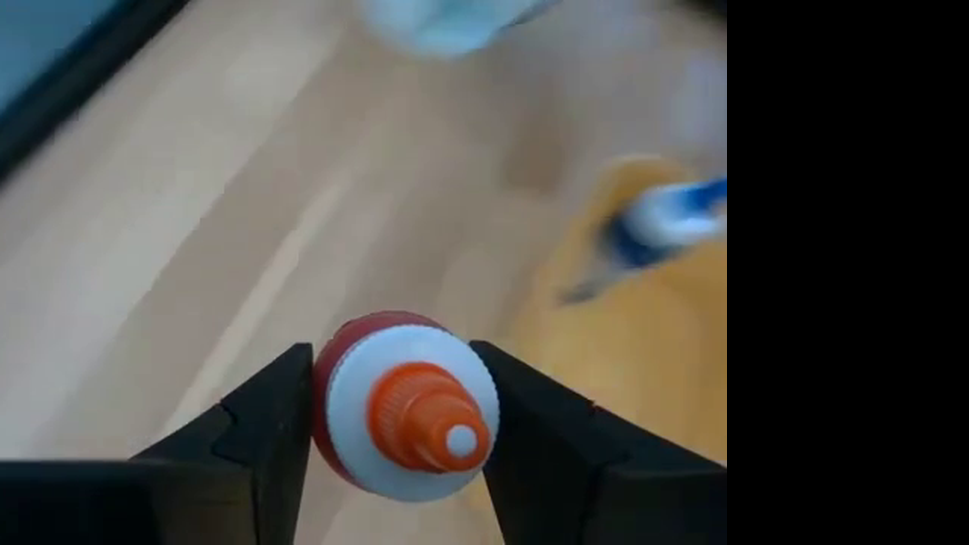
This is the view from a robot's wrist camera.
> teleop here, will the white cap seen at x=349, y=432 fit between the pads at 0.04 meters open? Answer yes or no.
Yes
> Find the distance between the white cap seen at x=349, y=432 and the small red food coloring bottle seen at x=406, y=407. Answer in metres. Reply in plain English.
That's roughly 0.012 meters.
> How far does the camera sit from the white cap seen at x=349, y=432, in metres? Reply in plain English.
Maybe 0.076 meters.
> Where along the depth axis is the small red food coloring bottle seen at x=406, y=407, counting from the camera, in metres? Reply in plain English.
0.070 meters, roughly.
